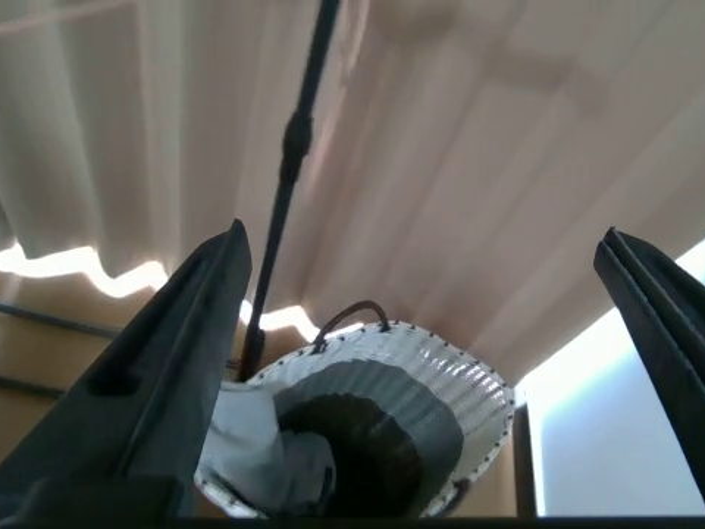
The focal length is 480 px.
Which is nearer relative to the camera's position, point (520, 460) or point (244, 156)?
point (244, 156)

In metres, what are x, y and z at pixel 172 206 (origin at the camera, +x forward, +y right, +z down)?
(1.106, -0.398, -0.130)

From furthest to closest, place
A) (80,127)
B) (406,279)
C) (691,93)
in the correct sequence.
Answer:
(406,279)
(80,127)
(691,93)

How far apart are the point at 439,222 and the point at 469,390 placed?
36.9 centimetres

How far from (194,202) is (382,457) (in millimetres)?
727

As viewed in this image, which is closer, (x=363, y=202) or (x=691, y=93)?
(x=691, y=93)

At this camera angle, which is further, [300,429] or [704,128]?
[300,429]

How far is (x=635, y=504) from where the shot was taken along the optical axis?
34.62 inches

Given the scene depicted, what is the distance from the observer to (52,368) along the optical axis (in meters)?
1.114

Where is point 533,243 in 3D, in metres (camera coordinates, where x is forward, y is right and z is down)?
(1.086, 0.422, -0.050)

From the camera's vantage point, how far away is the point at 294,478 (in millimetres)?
1045

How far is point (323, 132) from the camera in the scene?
890mm

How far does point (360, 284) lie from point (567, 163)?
0.607 metres

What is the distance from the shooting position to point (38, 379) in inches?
43.08

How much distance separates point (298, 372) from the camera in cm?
86.7

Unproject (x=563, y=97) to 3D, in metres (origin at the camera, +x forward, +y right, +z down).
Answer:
(0.790, 0.360, -0.285)

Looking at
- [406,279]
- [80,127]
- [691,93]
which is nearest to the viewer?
[691,93]

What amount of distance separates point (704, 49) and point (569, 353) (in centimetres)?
73.7

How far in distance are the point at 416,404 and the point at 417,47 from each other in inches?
28.19

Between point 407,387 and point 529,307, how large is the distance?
38.4 cm

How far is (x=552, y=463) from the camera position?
1142 mm

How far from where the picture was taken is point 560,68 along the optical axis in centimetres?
75.1

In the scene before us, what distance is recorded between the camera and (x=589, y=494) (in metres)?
1.000
